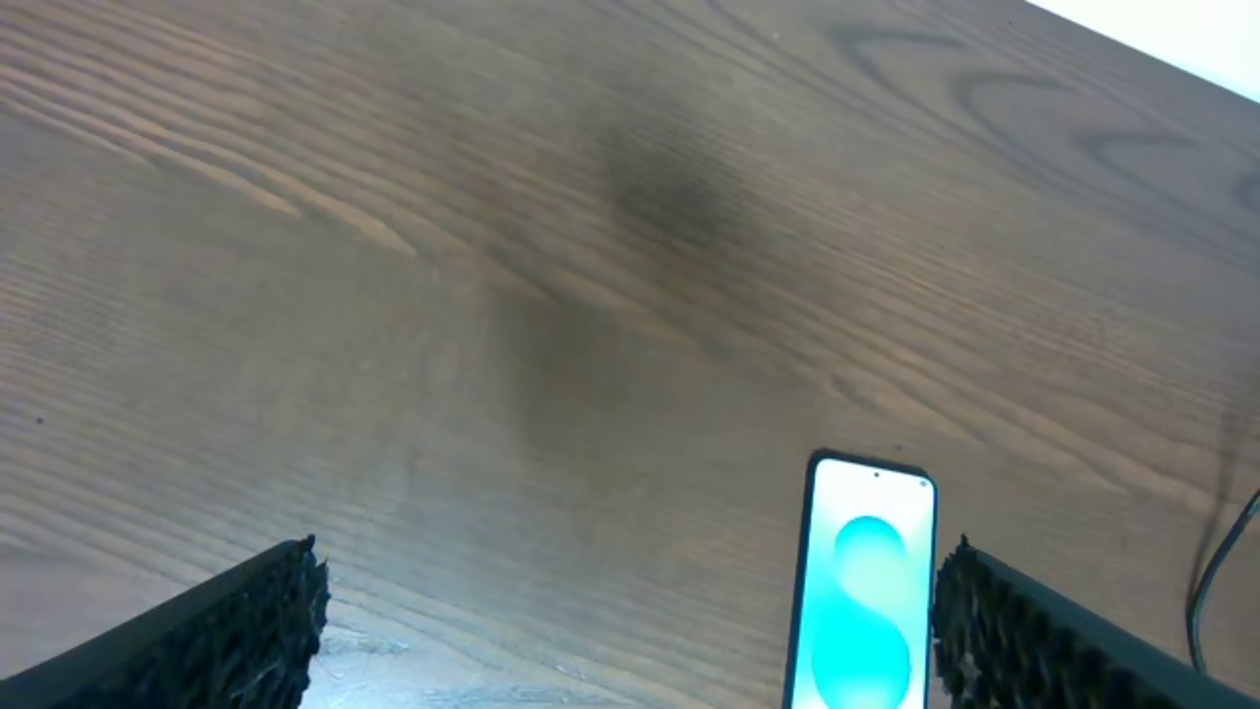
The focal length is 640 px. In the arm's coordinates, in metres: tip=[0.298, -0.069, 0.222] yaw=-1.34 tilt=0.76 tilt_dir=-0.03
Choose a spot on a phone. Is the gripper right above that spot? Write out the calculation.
Phone: at (869, 518)
Spot straight below the gripper: (522, 546)
Gap right in the image ≈ 0.182 m
Gap up in the image ≈ 0.015 m
Image right, in the arm's axes = (cos(yaw), sin(yaw)) = (cos(-1.34), sin(-1.34)) = (0.229, -0.973)
Image up, in the arm's axes = (-sin(yaw), cos(yaw)) = (0.973, 0.229)
Move = gap right * image right + gap up * image up = 0.182 * (0.229, -0.973) + 0.015 * (0.973, 0.229) = (0.056, -0.174) m
Target = tip + move = (0.298, -0.069) + (0.056, -0.174) = (0.354, -0.243) m
Distance to move = sqrt(0.056^2 + (-0.174)^2) = 0.183 m
Lined up (within 0.02 m)? 0.183 >= 0.02, so no
